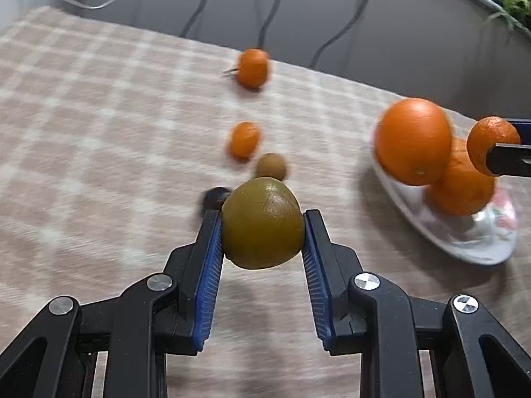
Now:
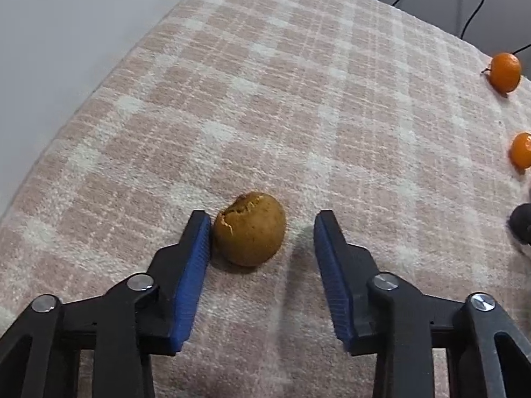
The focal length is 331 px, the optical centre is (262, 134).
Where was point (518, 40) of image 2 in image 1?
[330, 34]
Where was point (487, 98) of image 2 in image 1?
[220, 96]
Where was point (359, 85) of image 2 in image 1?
[67, 109]
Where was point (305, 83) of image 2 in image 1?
[22, 115]
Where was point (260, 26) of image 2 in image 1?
[10, 74]
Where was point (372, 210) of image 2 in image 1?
[36, 203]
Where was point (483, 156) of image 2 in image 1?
[186, 151]
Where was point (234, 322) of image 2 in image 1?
out of view
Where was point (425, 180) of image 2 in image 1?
[96, 178]
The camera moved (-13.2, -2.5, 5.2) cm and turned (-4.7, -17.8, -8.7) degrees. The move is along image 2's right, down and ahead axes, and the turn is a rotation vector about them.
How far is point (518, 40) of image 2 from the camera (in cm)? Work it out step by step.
Same point in image 1: (330, 34)
Lens distortion: too large to triangulate
Depth ~ 43.4 cm
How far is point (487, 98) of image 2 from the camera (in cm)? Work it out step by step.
Same point in image 1: (220, 96)
Lens distortion: too large to triangulate
Depth ~ 23.5 cm
